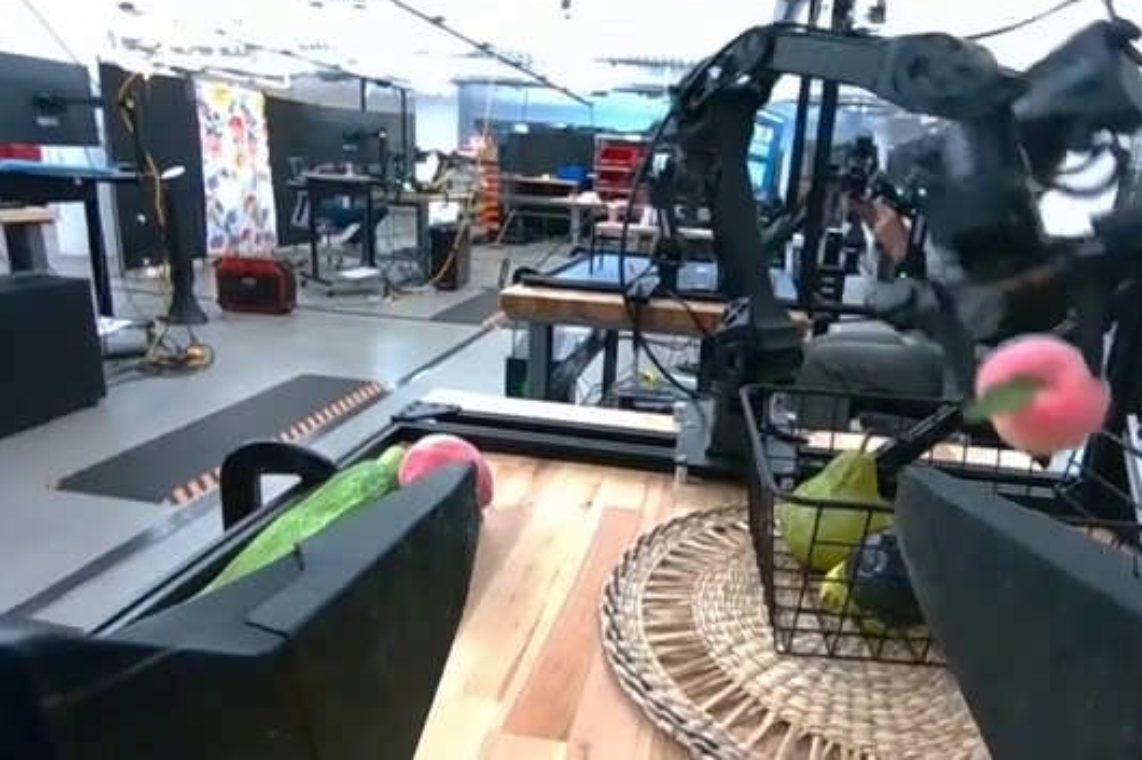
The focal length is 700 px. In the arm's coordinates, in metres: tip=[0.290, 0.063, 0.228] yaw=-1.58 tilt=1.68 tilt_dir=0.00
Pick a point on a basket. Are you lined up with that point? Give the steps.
Basket: at (809, 599)
Going straight down, the gripper lands: below the image
Error right in the image: about 0.122 m
Error up in the image: about 0.348 m
Image right, in the arm's axes = (cos(yaw), sin(yaw)) = (cos(-1.58), sin(-1.58)) = (-0.009, -1.000)
Image up, in the arm's axes = (-sin(yaw), cos(yaw)) = (1.000, -0.009)
Move = error right * image right + error up * image up = 0.122 * (-0.009, -1.000) + 0.348 * (1.000, -0.009) = (0.347, -0.125) m
Goal = tip + move = (0.290, 0.063) + (0.347, -0.125) = (0.637, -0.062) m
Distance to move = sqrt(0.347^2 + (-0.125)^2) = 0.369 m
Lined up (within 0.02 m)? 0.369 >= 0.02, so no
